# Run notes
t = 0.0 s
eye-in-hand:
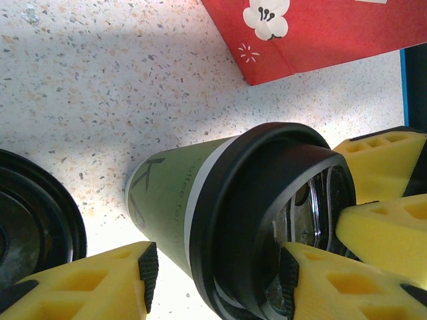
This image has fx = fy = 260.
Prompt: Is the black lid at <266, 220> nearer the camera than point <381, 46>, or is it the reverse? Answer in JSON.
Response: {"answer": "black lid at <266, 220>"}

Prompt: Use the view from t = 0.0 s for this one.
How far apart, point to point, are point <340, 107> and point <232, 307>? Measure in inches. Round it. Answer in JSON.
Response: {"answer_in": 14}

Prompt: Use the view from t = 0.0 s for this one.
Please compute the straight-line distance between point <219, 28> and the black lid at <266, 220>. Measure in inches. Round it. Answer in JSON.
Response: {"answer_in": 8}

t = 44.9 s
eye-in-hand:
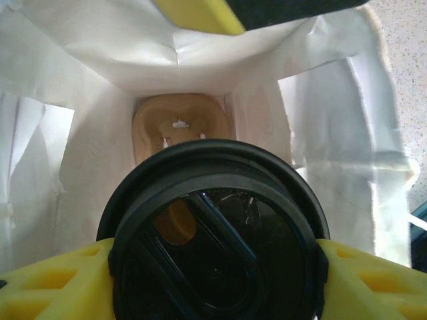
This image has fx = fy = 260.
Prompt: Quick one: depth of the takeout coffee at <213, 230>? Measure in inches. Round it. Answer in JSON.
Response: {"answer_in": 3}

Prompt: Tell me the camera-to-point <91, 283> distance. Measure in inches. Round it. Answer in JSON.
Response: {"answer_in": 3}

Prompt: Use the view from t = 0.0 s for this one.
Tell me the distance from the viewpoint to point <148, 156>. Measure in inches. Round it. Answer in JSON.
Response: {"answer_in": 8}

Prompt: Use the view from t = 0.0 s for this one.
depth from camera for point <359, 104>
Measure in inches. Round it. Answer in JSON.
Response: {"answer_in": 16}

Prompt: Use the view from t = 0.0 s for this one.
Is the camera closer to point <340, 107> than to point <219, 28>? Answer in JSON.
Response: {"answer": false}

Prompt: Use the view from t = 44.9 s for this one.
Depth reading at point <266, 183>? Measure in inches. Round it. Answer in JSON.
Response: {"answer_in": 3}

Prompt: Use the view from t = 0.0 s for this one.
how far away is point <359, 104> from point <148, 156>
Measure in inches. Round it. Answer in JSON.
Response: {"answer_in": 15}

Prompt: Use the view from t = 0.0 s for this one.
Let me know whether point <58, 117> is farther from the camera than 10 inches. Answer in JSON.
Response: {"answer": false}

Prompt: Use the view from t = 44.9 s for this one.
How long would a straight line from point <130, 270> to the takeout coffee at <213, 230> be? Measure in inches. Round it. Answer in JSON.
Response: {"answer_in": 1}

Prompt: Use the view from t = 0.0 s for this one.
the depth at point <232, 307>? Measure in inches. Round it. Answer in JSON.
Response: {"answer_in": 4}

